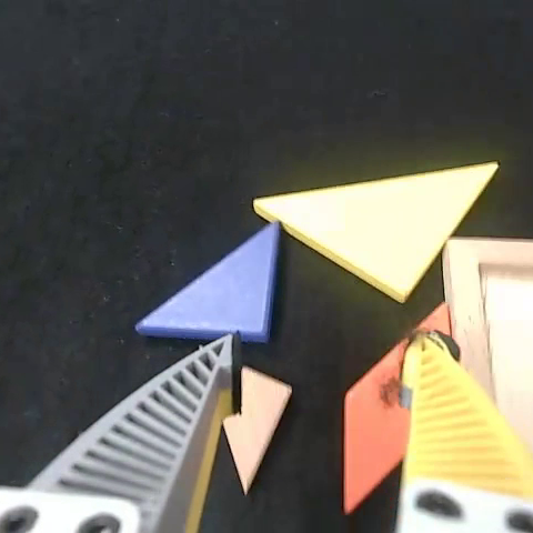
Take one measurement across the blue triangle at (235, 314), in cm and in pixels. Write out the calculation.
Physical size ≈ 3.1 cm
Endpoints: (204, 273), (255, 341)
Apparent size = √((255 − 204)² + (341 − 273)²) = 85 px
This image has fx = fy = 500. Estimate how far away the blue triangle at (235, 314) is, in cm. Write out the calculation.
Depth = focal length × physical size ÷ apparent size = 500 × 3.1 ÷ 85 = 18.2 cm
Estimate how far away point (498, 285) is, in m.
0.175
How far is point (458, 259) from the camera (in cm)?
17.7
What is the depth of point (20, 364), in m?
0.181
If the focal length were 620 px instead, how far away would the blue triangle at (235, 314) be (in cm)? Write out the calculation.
Depth = focal length × physical size ÷ apparent size = 620 × 3.1 ÷ 85 = 22.6 cm
